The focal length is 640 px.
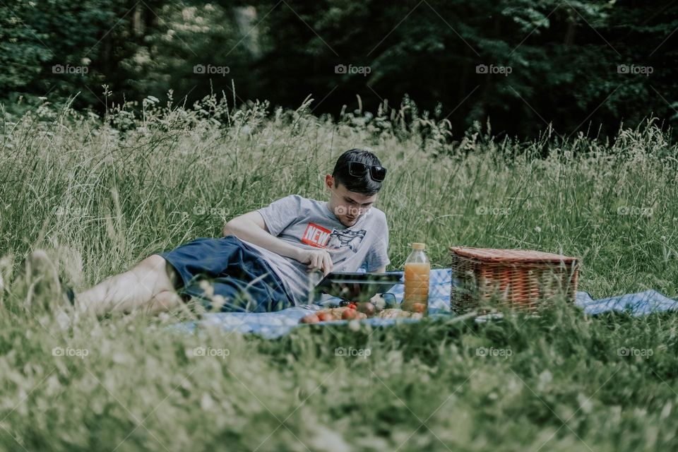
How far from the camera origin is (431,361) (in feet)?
7.23

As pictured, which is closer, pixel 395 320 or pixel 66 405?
pixel 66 405

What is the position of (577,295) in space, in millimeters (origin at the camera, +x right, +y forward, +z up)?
(1267, 3406, -370)

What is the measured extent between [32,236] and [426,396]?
2452 millimetres

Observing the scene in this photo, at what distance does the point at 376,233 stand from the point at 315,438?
200 centimetres

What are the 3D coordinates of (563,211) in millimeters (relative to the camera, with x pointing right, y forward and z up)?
(1530, 4371, 99)

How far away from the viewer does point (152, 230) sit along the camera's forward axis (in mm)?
3742

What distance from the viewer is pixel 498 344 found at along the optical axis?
2420 mm

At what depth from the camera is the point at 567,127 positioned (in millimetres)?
9414

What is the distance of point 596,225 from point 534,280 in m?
1.56

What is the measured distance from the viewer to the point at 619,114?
29.7 feet

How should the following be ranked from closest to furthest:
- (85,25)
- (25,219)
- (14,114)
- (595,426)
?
(595,426) < (25,219) < (14,114) < (85,25)

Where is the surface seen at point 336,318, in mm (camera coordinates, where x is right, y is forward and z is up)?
(-10, 2623, -377)

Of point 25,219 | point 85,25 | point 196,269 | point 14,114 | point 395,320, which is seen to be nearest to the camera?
point 395,320

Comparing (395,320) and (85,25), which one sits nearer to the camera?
(395,320)

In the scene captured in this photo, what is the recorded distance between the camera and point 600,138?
9.98 metres

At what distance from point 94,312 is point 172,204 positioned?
1.53 metres

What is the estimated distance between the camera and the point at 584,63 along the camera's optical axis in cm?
909

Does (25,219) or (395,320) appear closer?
(395,320)

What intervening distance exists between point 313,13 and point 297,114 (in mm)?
6545

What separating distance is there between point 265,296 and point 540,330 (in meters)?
1.26

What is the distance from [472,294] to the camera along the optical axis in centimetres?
285

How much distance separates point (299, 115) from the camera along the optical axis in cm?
463
